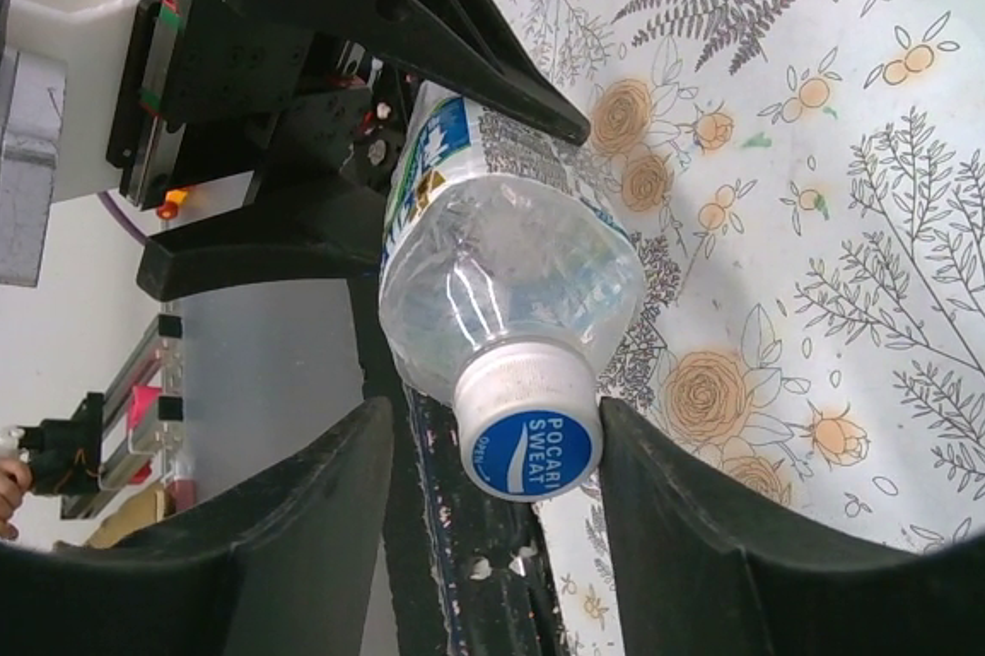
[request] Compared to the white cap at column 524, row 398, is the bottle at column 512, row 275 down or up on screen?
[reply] up
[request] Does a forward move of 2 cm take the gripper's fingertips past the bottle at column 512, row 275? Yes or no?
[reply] no
